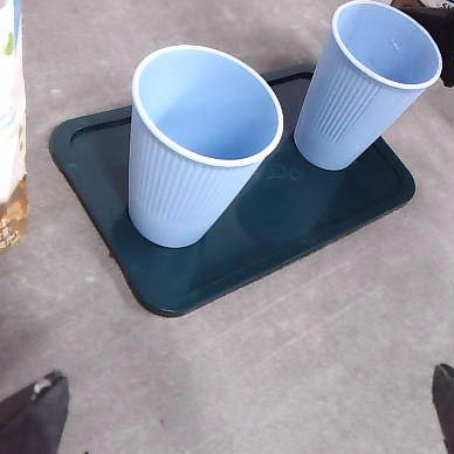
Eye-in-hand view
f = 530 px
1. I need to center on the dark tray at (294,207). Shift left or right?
right
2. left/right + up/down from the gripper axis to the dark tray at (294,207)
3.2 cm to the right, 3.8 cm down
